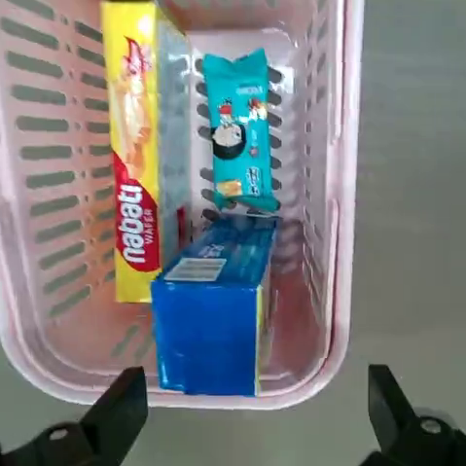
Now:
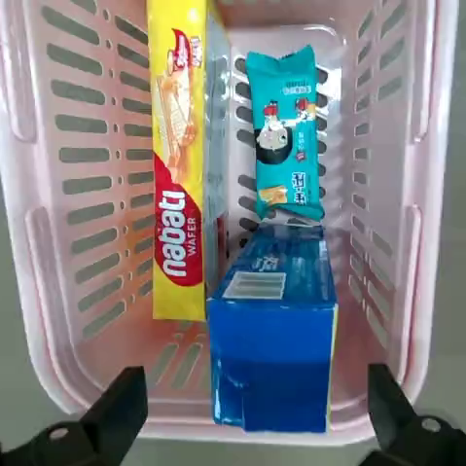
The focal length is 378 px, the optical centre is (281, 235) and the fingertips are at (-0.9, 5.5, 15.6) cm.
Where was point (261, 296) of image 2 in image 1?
[197, 278]
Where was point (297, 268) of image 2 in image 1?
[238, 254]
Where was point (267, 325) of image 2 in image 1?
[200, 304]
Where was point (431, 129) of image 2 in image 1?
[344, 133]
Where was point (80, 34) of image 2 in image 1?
[39, 40]
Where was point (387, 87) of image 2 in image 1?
[320, 91]
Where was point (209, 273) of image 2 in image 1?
[167, 260]
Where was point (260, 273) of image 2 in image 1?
[203, 259]
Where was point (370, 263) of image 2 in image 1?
[312, 250]
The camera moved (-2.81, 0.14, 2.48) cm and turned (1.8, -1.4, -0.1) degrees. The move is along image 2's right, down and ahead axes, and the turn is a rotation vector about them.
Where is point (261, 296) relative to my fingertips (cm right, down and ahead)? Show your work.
In image 1: (197, 278)
Lens distortion: small
Without the rotation = (197, 278) rotated by (-1.8, 1.4, 0.1) degrees = (206, 290)
Parallax in x = 206 - 261 = -55 px
Pixels from centre = 206 - 281 = -75 px
Depth = (focal length * move right - pixels from centre * move ahead) / parallax = (378 * (-2.81) - (-75) * 2.48) / (-55) = (-1062.18 - (-186)) / (-55) = -876.18 / (-55) = 15.9 cm
Right of the camera = (x - centre x) * depth / focal length = (261 - 281) * 15.9 / 378 = -0.8 cm
Down from the camera = (y - centre y) * depth / focal length = (296 - 235) * 15.9 / 378 = 2.6 cm
Offset = (right, down, depth) - fingertips = (-0.8, 2.6, 15.9) - (-0.9, 5.5, 15.6) = (0.1, -2.9, 0.3) cm
Between the fingers? no
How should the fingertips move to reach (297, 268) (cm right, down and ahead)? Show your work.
In image 1: (238, 254)
Lens distortion: small
Without the rotation = (238, 254) rotated by (-1.8, 1.4, 0.1) degrees = (247, 266)
Parallax in x = 247 - 297 = -50 px
Pixels from centre = 247 - 281 = -34 px
Depth = (focal length * move right - pixels from centre * move ahead) / parallax = (378 * (-2.81) - (-34) * 2.48) / (-50) = (-1062.18 - (-84.32)) / (-50) = -977.86 / (-50) = 19.6 cm
Right of the camera = (x - centre x) * depth / focal length = (297 - 281) * 19.6 / 378 = 0.8 cm
Down from the camera = (y - centre y) * depth / focal length = (268 - 235) * 19.6 / 378 = 1.7 cm
Offset = (right, down, depth) - fingertips = (0.8, 1.7, 19.6) - (-0.9, 5.5, 15.6) = (1.7, -3.8, 4.0) cm
Between the fingers? no
